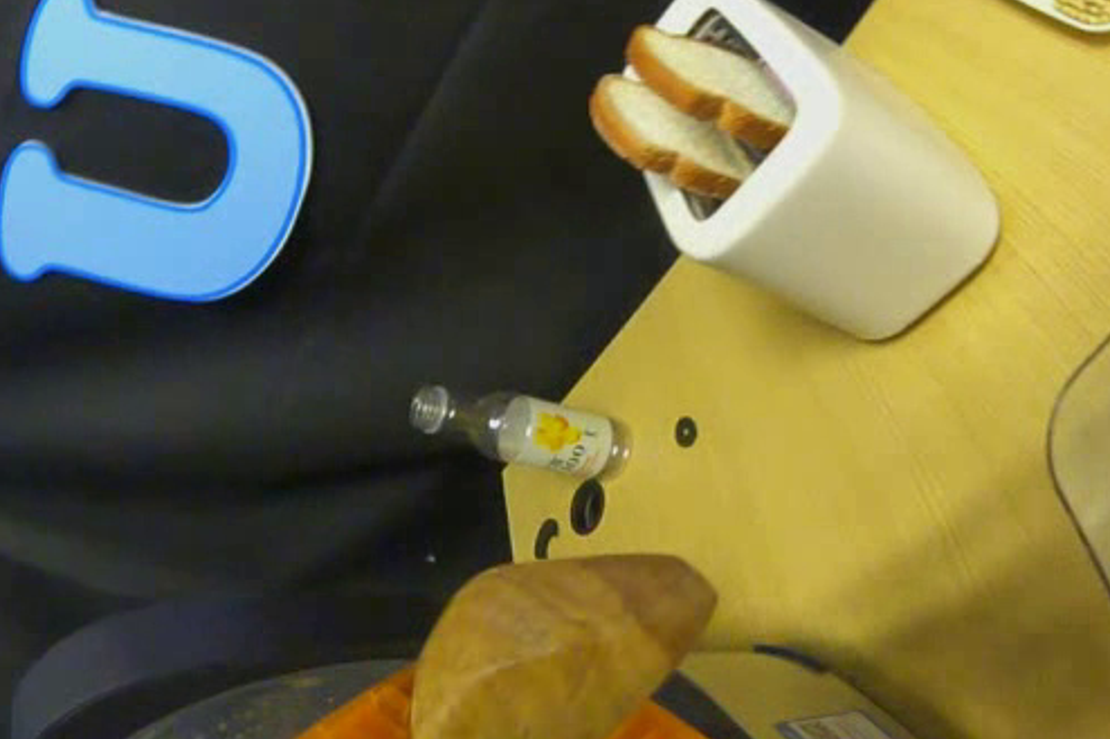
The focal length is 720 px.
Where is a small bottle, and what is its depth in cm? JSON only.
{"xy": [533, 432], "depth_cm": 58.7}
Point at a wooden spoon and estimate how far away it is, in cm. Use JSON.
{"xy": [504, 668], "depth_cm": 8.2}
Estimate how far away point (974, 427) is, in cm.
31.5
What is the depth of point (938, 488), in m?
0.325
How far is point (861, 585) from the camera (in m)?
0.348
